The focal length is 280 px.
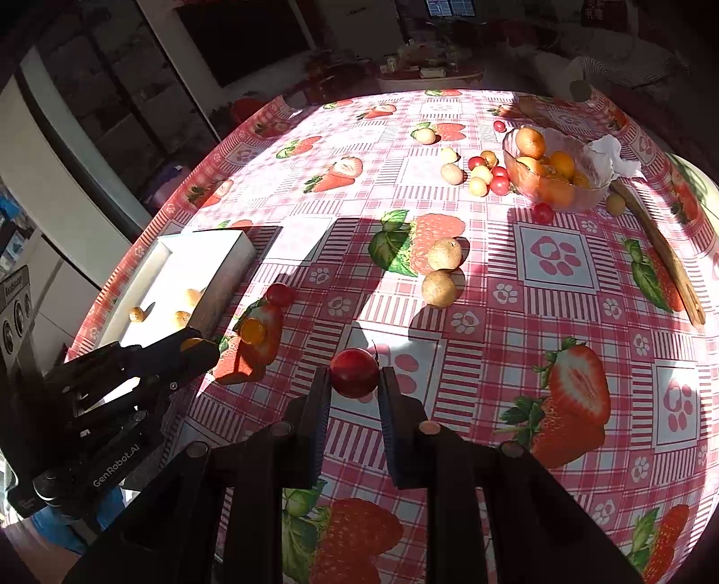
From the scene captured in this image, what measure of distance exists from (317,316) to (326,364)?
43 mm

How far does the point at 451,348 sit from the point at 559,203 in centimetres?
16.9

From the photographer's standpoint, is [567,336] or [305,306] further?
[305,306]

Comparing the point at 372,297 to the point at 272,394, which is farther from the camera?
the point at 372,297

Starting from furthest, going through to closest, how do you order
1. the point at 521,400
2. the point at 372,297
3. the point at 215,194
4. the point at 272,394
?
the point at 215,194
the point at 372,297
the point at 272,394
the point at 521,400

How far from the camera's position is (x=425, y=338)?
0.601ft

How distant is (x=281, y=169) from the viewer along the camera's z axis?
0.398m

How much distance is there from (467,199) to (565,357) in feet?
0.574

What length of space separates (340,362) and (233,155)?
1.781 ft

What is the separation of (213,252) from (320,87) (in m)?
3.025

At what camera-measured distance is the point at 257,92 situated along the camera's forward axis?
6.468 feet

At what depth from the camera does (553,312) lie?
0.527ft

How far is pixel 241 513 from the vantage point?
0.042 meters

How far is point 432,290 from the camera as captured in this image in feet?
0.592

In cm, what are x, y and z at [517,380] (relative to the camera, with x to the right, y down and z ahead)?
(10.4, 4.6, 14.7)

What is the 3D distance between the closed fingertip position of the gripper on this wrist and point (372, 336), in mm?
70

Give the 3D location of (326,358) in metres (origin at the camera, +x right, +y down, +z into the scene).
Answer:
(-0.019, 0.037, 0.197)

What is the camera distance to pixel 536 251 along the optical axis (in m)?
0.190

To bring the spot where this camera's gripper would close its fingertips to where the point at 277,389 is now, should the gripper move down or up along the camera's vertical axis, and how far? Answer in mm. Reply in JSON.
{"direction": "down", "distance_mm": 25}

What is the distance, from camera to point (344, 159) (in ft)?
1.137

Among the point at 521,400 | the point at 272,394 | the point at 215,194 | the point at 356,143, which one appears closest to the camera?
the point at 521,400

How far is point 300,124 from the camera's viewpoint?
51.8 centimetres

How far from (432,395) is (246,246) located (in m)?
0.226

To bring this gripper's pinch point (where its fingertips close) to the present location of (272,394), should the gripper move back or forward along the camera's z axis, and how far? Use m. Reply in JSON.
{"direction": "forward", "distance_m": 0.063}

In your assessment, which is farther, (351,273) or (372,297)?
(351,273)

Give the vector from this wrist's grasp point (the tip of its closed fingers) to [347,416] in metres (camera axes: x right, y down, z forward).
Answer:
(-0.005, 0.034, 0.040)

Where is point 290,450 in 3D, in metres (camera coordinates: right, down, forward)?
(-0.018, 0.041, 0.070)
